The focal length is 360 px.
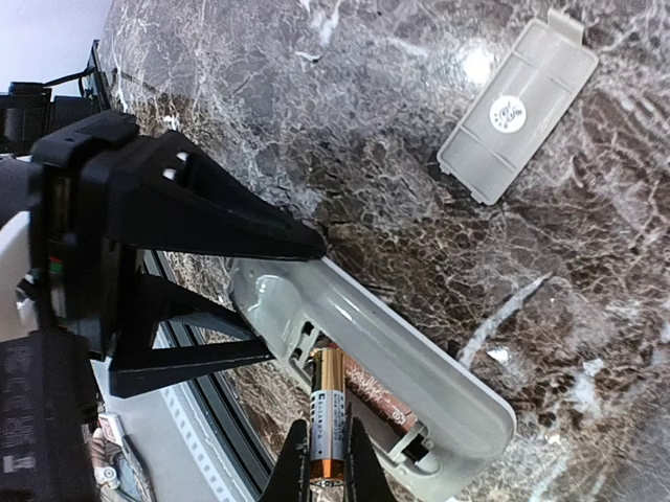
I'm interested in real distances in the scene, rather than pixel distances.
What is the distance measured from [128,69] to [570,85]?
38.5 cm

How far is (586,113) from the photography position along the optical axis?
0.07m

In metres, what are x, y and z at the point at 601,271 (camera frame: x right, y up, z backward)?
(0.075, -0.005, -0.077)

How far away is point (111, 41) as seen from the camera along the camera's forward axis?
361 millimetres

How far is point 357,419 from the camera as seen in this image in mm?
88

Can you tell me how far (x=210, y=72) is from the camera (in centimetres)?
19.1

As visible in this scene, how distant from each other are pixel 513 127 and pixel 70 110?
0.46 meters

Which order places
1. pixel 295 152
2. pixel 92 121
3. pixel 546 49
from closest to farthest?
pixel 546 49 < pixel 92 121 < pixel 295 152

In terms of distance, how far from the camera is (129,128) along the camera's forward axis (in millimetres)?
111

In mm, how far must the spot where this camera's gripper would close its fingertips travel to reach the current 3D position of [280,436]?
103

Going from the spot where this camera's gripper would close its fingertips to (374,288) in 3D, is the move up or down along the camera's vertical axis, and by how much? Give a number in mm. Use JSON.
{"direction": "up", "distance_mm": 39}

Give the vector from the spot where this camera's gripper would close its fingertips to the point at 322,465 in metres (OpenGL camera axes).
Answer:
(-0.001, -0.003, 0.013)

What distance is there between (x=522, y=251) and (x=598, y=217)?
2.5cm

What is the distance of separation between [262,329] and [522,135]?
0.12m

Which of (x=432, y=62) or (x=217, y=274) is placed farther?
(x=217, y=274)

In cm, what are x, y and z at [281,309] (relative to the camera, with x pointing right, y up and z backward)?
(-1.7, -2.2, -13.3)

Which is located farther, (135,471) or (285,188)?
(135,471)

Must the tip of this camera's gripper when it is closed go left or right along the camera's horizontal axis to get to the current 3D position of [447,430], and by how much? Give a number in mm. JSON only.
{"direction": "right", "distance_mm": 36}

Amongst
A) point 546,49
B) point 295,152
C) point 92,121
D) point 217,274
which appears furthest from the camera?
point 217,274

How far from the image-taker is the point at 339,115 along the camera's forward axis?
132mm

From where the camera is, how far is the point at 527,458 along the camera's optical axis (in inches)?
3.65

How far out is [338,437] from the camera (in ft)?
0.29

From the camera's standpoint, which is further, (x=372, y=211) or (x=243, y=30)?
(x=243, y=30)

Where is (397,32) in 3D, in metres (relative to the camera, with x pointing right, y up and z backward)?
(0.026, 0.078, -0.110)

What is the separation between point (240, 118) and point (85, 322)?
0.12 meters

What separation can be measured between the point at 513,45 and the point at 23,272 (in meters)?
0.17

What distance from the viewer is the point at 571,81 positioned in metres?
0.07
